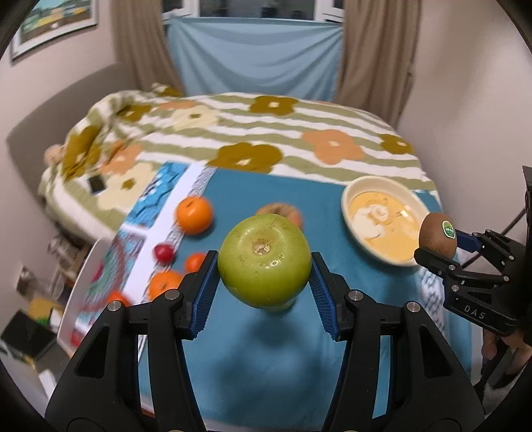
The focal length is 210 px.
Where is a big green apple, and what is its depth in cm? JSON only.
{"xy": [264, 259], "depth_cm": 9.7}
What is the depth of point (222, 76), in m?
1.36
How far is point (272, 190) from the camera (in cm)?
38.9
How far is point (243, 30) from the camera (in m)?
1.07
